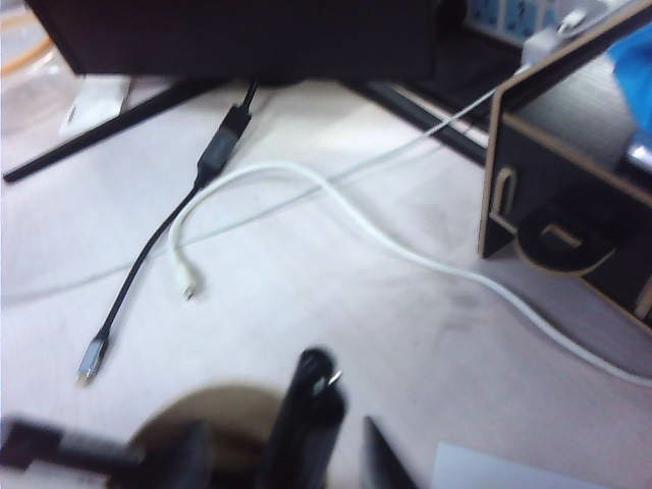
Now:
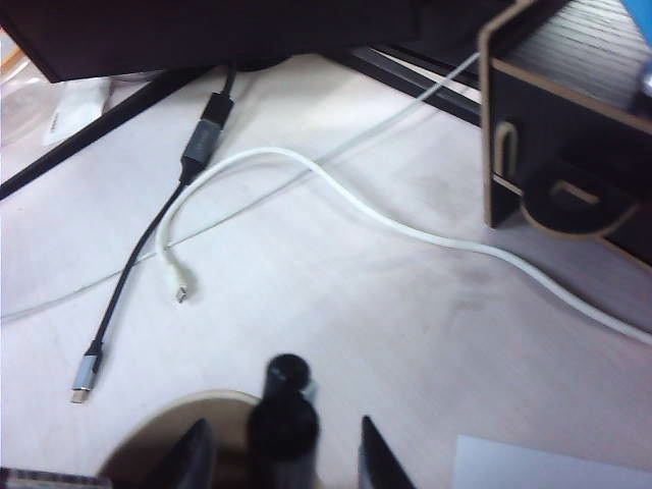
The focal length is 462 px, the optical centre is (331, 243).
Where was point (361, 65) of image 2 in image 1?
[374, 96]
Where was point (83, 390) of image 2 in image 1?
[89, 374]
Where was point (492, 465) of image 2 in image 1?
[468, 470]
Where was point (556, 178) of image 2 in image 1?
[548, 222]
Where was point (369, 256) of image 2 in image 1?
[369, 273]
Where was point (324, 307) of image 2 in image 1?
[324, 316]
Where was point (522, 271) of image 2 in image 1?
[507, 300]
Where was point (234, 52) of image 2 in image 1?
[258, 71]
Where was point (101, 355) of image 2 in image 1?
[107, 342]
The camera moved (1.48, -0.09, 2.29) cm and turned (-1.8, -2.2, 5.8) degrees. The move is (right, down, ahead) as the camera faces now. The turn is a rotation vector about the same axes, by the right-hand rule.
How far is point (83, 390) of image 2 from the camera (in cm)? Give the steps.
Same point in image 1: (89, 374)
Lens distortion: small
Without the rotation = (89, 374) rotated by (1.8, 2.2, -5.8) degrees = (126, 378)
Parallax in x = 126 - 83 = 43 px
Pixels from centre = 126 - 331 = -205 px
Depth = (focal length * move right - pixels from centre * move ahead) / parallax = (462 * 1.48 - (-205) * 2.29) / 43 = (683.76 - (-469.45)) / 43 = 1153.21 / 43 = 26.8 cm
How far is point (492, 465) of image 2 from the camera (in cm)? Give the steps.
Same point in image 1: (468, 470)
Lens distortion: small
Without the rotation = (468, 470) rotated by (1.8, 2.2, -5.8) degrees = (507, 439)
Parallax in y = 439 - 465 = -26 px
Pixels from centre = 439 - 243 = 196 px
Depth = (focal length * move down - pixels from centre * move ahead) / parallax = (462 * (-0.09) - 196 * 2.29) / (-26) = (-41.58 - 448.84) / (-26) = -490.42 / (-26) = 18.9 cm
